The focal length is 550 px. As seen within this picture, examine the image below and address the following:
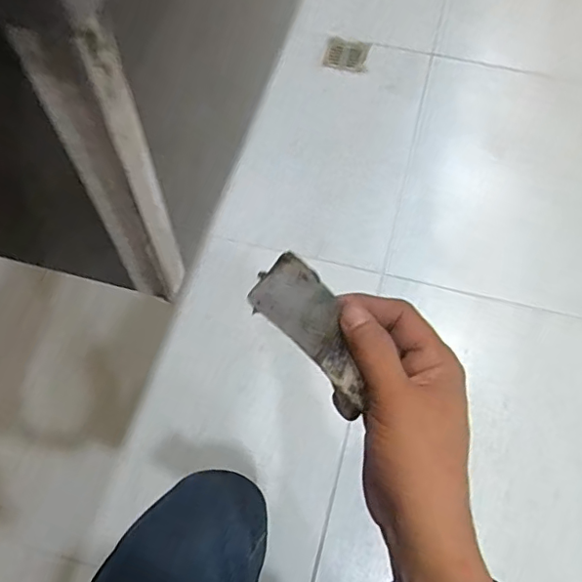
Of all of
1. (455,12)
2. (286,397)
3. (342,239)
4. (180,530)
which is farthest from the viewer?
(455,12)

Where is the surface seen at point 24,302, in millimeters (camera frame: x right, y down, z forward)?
(-481, 22, 1001)

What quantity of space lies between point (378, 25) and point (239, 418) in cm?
100.2

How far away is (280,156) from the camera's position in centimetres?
117.2

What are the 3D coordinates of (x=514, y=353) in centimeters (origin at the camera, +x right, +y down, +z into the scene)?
(39.2, 11.1, 97.1)

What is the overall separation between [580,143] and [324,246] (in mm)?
597

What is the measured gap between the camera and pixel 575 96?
125.5 centimetres

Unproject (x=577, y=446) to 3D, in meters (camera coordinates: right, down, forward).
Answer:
(0.464, 0.253, 0.881)

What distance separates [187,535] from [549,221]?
952 mm

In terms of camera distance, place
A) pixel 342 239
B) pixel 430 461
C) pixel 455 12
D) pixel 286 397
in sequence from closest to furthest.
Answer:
1. pixel 430 461
2. pixel 286 397
3. pixel 342 239
4. pixel 455 12

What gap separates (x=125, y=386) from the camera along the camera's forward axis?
928 millimetres

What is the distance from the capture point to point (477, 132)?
1.203m

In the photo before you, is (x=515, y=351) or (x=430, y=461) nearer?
(x=430, y=461)

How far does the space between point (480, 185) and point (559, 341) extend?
0.390 meters

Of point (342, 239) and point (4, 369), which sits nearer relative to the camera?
point (4, 369)

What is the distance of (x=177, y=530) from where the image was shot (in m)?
0.585

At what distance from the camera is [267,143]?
118.0 cm

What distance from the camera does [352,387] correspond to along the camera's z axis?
305 millimetres

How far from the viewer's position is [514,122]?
120.7 cm

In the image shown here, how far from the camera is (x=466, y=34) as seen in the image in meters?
1.371

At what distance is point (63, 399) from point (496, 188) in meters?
0.939

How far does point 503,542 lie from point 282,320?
70.8 cm

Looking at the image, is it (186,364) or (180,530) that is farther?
(186,364)
